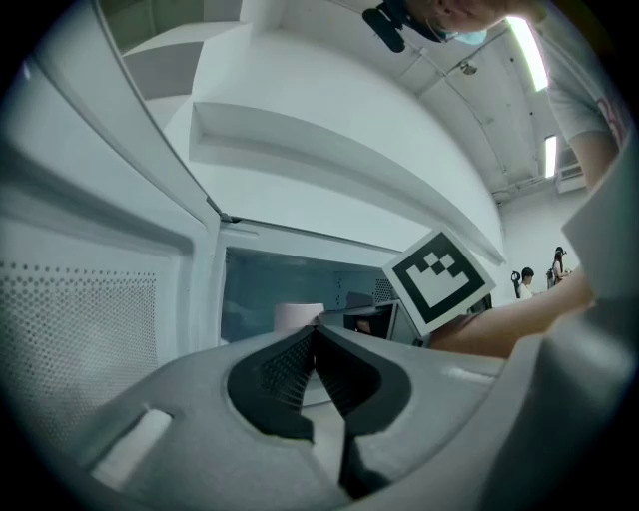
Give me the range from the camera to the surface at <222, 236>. Depth: 147 mm.
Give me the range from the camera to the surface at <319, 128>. Depth: 455 mm.
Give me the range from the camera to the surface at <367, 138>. Depth: 519 mm.
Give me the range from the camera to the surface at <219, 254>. Depth: 145 mm.
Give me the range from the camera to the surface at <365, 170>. Depth: 659 mm.
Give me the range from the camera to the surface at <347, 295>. Depth: 406 mm.
